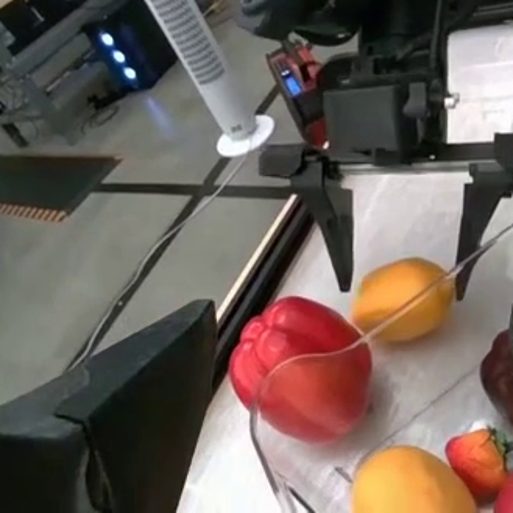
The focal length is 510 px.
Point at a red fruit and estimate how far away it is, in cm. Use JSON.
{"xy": [314, 401], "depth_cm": 28.3}
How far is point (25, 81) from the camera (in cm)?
299.3
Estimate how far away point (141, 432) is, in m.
0.072
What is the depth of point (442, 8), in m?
0.266
